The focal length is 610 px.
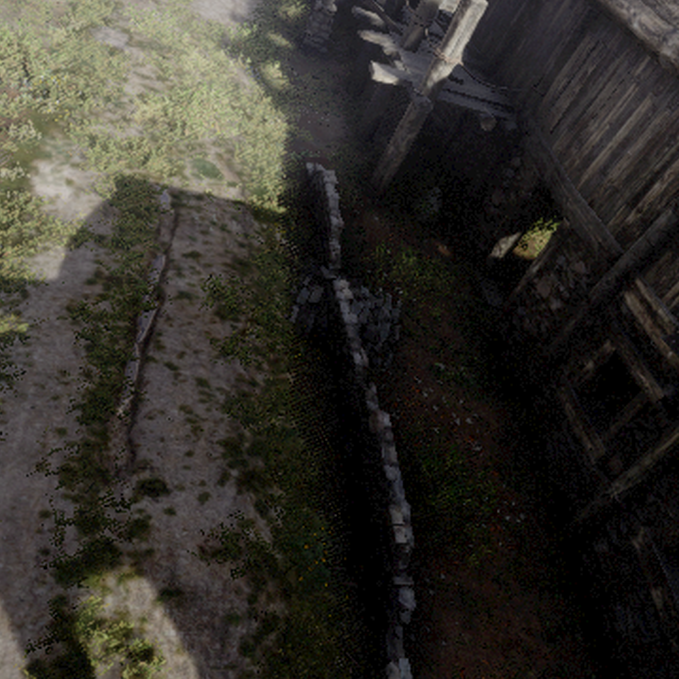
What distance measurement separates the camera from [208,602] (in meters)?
6.17

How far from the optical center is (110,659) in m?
5.54

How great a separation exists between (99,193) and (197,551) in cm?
614

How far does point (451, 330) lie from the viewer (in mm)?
10991

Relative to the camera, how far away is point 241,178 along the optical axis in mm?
11518

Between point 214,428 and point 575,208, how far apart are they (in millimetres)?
6782

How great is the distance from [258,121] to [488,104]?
4891 millimetres

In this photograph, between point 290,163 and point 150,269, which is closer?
point 150,269

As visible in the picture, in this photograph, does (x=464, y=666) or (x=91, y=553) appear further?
(x=464, y=666)

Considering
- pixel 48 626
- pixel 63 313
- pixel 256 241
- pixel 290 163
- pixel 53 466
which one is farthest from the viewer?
pixel 290 163

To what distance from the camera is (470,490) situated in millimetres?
7791

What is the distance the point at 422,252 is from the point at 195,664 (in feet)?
28.7

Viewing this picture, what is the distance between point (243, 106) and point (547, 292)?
7808 millimetres

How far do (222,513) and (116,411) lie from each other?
1.80 meters

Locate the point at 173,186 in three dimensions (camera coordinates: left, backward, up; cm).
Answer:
(300, -1067, 274)

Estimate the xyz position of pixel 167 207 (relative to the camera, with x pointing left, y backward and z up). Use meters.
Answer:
(2.97, -10.23, 2.27)

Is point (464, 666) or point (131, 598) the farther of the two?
point (464, 666)

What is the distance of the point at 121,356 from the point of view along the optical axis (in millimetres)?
7751

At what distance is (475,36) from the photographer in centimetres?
1499

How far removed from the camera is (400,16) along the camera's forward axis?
14.9 m

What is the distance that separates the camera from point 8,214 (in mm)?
8715

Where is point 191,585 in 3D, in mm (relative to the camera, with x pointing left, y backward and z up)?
(1539, -6225, -2532)

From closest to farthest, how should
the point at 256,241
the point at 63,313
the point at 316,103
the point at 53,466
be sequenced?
the point at 53,466, the point at 63,313, the point at 256,241, the point at 316,103
